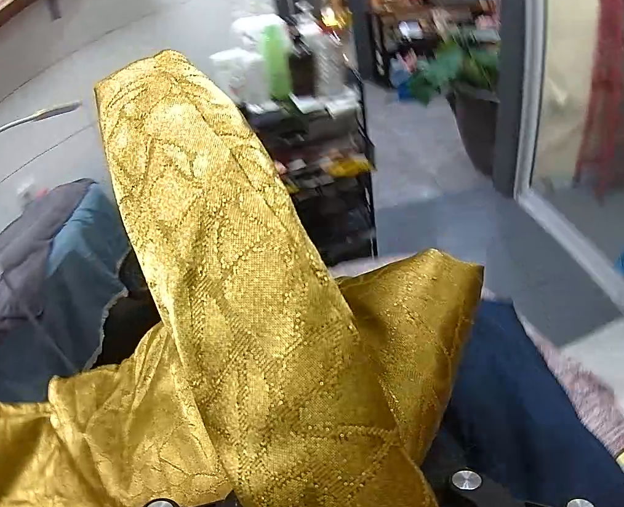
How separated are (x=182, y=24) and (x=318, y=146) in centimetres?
77.3

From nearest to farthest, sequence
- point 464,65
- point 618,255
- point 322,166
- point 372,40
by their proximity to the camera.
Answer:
1. point 322,166
2. point 618,255
3. point 464,65
4. point 372,40

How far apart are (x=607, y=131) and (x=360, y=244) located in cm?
147.3

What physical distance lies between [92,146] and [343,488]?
1532mm

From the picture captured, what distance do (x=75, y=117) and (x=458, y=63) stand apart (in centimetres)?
189.6

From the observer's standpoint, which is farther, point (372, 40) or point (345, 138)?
point (372, 40)

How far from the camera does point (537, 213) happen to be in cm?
167.2

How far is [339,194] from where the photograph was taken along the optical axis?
0.926 m

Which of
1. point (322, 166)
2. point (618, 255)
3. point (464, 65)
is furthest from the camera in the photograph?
point (464, 65)

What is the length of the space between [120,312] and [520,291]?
4.778ft

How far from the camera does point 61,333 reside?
34.49 inches

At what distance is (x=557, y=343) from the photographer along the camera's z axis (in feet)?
3.681

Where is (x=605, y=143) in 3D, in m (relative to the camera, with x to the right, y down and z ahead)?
(1.417, -0.629, 1.440)

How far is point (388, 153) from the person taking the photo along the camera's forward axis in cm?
245.9

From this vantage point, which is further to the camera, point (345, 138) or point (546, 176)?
point (546, 176)

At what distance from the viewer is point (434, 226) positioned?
1765 mm

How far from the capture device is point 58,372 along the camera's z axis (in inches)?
36.48

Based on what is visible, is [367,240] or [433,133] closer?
[367,240]

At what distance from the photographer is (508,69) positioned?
1.394 metres

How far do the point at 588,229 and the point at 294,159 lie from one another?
4.593 ft

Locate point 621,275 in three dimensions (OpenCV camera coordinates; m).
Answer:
(1.236, 0.040, 1.174)

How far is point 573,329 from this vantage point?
45.25 inches

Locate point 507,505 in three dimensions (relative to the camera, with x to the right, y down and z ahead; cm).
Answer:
(3.9, 5.0, 5.7)
